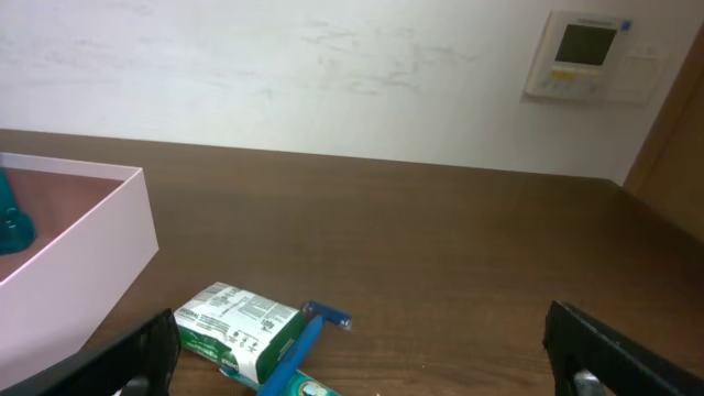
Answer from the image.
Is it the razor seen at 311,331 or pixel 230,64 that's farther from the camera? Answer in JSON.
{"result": "pixel 230,64"}

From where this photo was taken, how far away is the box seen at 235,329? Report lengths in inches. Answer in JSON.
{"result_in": 9.7}

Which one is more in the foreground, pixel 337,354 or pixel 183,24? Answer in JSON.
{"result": "pixel 337,354"}

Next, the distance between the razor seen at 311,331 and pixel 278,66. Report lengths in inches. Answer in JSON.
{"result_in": 16.6}

